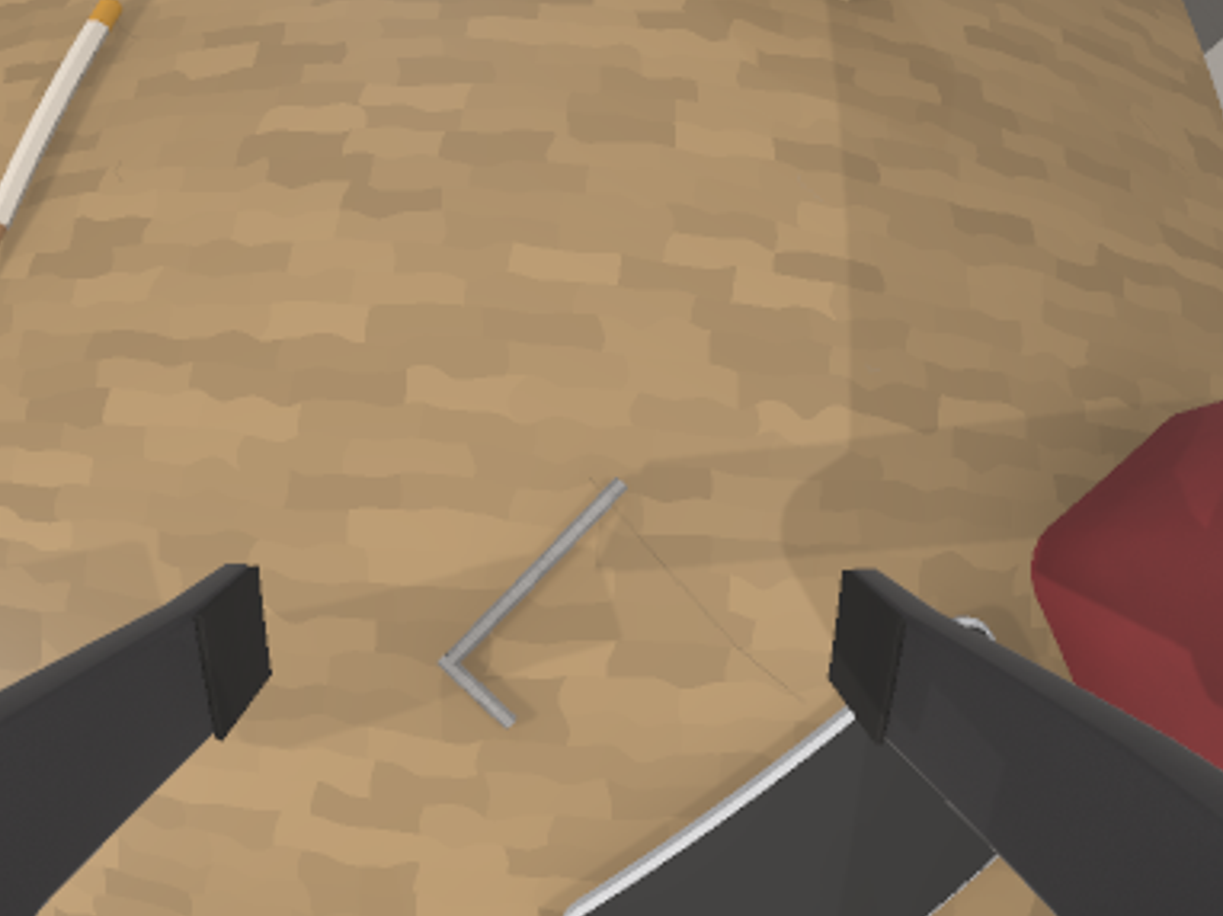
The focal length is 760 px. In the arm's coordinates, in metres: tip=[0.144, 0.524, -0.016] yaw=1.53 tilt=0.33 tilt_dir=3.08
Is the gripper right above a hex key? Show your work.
Hex key: at (517, 597)
Where the gripper would land: (548, 615)
Offset right in the picture ≈ -0.007 m
Offset up in the picture ≈ 0.005 m
Picture right, in the arm's axes = (cos(yaw), sin(yaw)) = (cos(1.53), sin(1.53)) = (0.041, 0.999)
Picture up, in the arm's axes = (-sin(yaw), cos(yaw)) = (-0.999, 0.041)
Move = offset right × picture right + offset up × picture up = -0.007 × (0.041, 0.999) + 0.005 × (-0.999, 0.041) = (-0.005, -0.007) m
Goal = tip + move = (0.144, 0.524) + (-0.005, -0.007) = (0.139, 0.517) m
Distance to move = √((-0.005)² + (-0.007)²) = 0.009 m
Lined up (within 0.02 m)? 0.009 < 0.02, so yes
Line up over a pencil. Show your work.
Pencil: at (43, 129)
Where the gripper would land: (548, 615)
Offset right in the picture ≈ -0.171 m
Offset up in the picture ≈ 0.154 m
Picture right, in the arm's axes = (cos(yaw), sin(yaw)) = (cos(1.53), sin(1.53)) = (0.041, 0.999)
Picture up, in the arm's axes = (-sin(yaw), cos(yaw)) = (-0.999, 0.041)
Move = offset right × picture right + offset up × picture up = -0.171 × (0.041, 0.999) + 0.154 × (-0.999, 0.041) = (-0.161, -0.165) m
Goal = tip + move = (0.144, 0.524) + (-0.161, -0.165) = (-0.017, 0.359) m
Distance to move = √((-0.161)² + (-0.165)²) = 0.231 m
Lined up to begin with (within 0.02 m)? 0.231 ≥ 0.02, so no
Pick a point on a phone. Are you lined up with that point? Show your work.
Phone: at (776, 888)
Where the gripper would land: (548, 615)
Offset right in the picture ≈ 0.060 m
Offset up in the picture ≈ -0.072 m
Picture right, in the arm's axes = (cos(yaw), sin(yaw)) = (cos(1.53), sin(1.53)) = (0.041, 0.999)
Picture up, in the arm's axes = (-sin(yaw), cos(yaw)) = (-0.999, 0.041)
Move = offset right × picture right + offset up × picture up = 0.060 × (0.041, 0.999) + (-0.072) × (-0.999, 0.041) = (0.074, 0.057) m
Goal = tip + move = (0.144, 0.524) + (0.074, 0.057) = (0.218, 0.581) m
Distance to move = √(0.074² + 0.057²) = 0.093 m
Lined up (within 0.02 m)? 0.093 ≥ 0.02, so no
